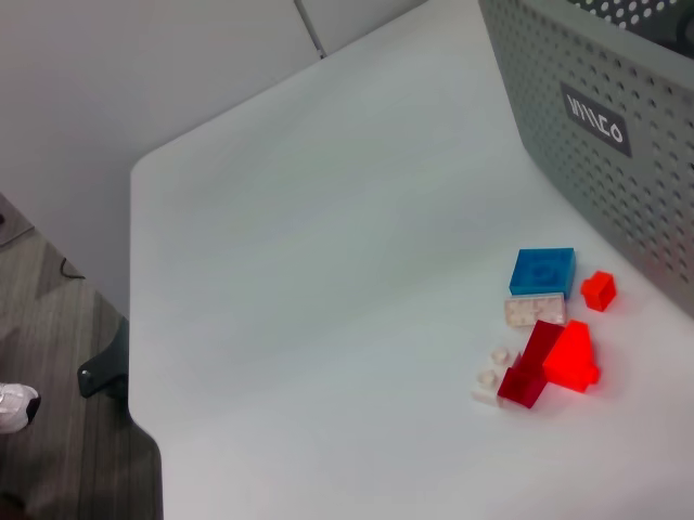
Q: Looking at this photo, what's the depth of point column 342, row 497?
A: 34.4 cm
Q: Is point column 638, row 21 more remote from the camera than point column 451, row 343? Return a boolean.
A: true
Q: What depth does the camera see point column 363, row 337 at?
A: 41.5 cm
Q: Tell me the distance from the camera to point column 300, row 496.
A: 35.5 cm
Q: Point column 216, row 47 vs point column 562, row 255: is the first one nearer the camera? Return a boolean.
A: false
